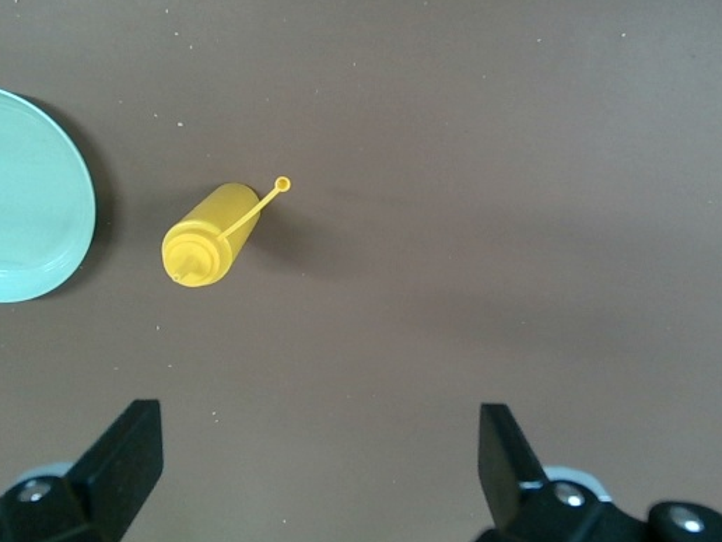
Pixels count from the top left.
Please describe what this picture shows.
A yellow squeeze bottle lies on a plain greyish-brown surface near a partly visible light blue dish, with two black gripper fingers at the bottom of the view.
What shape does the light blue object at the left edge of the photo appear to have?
Round, partly cut off
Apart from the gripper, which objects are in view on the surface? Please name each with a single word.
Bottle, plate
how much the gripper must go left-right, up-down and front-back for touching the yellow squeeze bottle seen at [206, 237]?
left by 0.091m / up by 0.024m / forward by 0.200m
